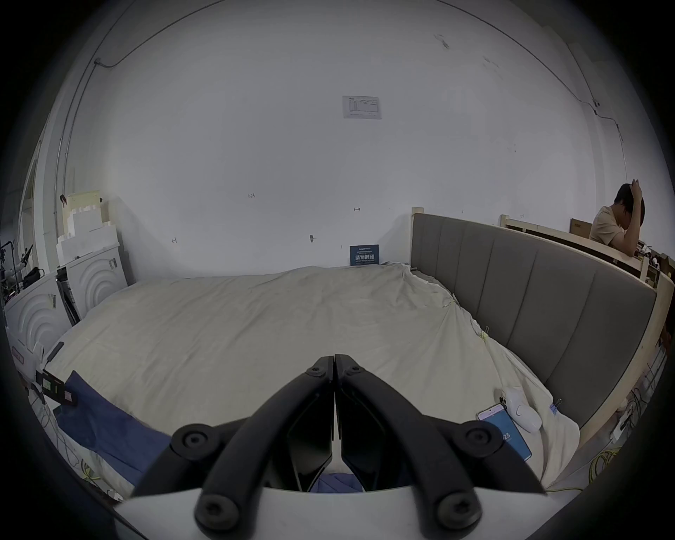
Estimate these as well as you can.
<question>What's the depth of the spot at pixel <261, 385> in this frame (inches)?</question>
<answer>15.1</answer>
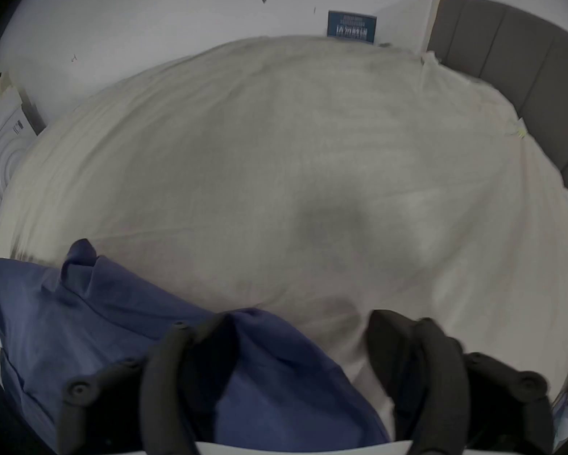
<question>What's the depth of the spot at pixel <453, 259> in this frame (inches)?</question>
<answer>4.3</answer>
